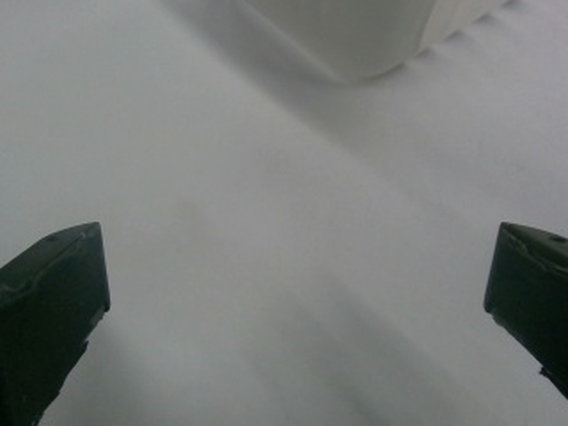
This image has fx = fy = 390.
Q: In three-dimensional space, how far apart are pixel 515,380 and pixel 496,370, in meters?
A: 0.007 m.
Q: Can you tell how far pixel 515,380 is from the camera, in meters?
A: 0.134 m.
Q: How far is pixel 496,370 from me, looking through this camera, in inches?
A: 5.3 in.
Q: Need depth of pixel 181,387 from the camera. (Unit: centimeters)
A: 12.8 cm.
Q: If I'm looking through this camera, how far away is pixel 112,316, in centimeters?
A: 13.7 cm.
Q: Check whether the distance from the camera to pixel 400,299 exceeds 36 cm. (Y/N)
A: N.
